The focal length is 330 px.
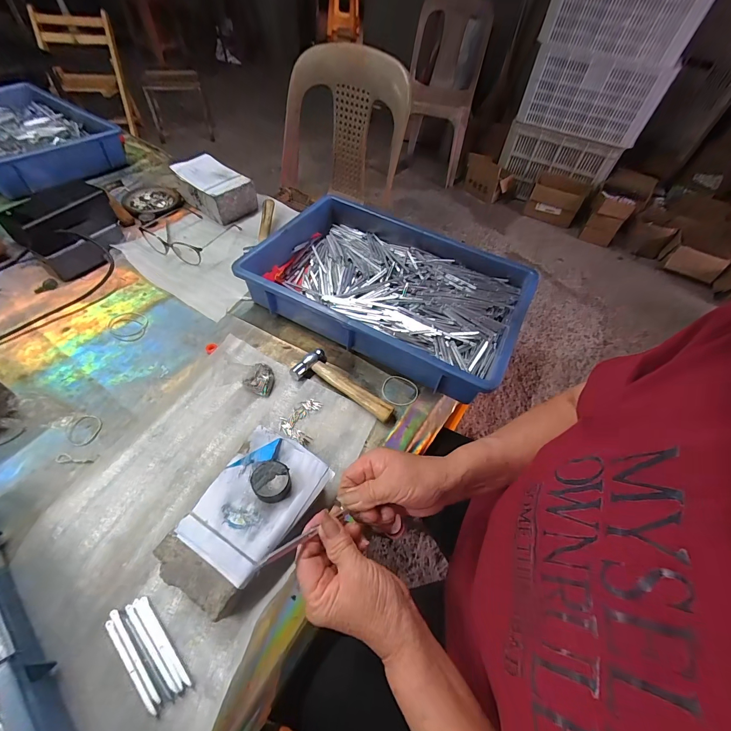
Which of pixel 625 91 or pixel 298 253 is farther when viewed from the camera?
pixel 625 91

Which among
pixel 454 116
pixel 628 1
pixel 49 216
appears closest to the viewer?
pixel 49 216

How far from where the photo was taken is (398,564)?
0.82 m

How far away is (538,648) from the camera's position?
207 millimetres

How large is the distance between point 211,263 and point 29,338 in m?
0.28

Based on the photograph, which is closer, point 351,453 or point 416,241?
point 351,453

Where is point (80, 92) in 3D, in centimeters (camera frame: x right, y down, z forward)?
(-134.1, -128.0, 157.2)

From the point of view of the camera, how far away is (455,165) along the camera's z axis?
172.1 cm

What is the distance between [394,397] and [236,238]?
44.2 cm

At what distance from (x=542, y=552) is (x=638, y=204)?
5.667 ft

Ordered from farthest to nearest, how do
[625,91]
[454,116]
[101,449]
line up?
[454,116] > [625,91] > [101,449]

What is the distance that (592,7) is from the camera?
1073 millimetres

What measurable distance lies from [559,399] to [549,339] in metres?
1.00

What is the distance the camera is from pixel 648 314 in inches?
50.11

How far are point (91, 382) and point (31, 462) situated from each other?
112mm

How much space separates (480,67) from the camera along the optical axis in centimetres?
167.7

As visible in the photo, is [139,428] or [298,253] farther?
[298,253]

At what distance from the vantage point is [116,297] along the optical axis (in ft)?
1.81

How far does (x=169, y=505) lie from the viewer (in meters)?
0.37

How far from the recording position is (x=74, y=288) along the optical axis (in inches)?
21.69

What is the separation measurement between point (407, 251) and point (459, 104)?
1.39 metres

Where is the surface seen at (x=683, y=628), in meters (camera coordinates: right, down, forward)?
(0.147, 0.122, 0.155)

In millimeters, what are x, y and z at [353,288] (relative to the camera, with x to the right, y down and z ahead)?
(-21, -135, 583)
